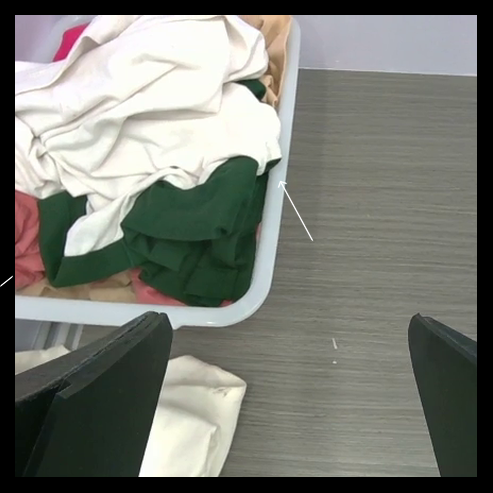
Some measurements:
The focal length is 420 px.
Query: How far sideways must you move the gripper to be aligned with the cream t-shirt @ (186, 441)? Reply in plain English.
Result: Relative to the jaws, the side-to-side position of the cream t-shirt @ (186, 441) is 7.9 centimetres to the left.
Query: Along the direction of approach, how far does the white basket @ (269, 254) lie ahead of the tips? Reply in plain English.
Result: The remaining forward travel before the fingers are even with the white basket @ (269, 254) is 13.1 centimetres.
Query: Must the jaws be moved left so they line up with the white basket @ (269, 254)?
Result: yes
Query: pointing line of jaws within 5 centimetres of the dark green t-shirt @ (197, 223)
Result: no
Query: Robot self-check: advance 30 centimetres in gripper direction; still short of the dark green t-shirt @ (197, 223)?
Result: no
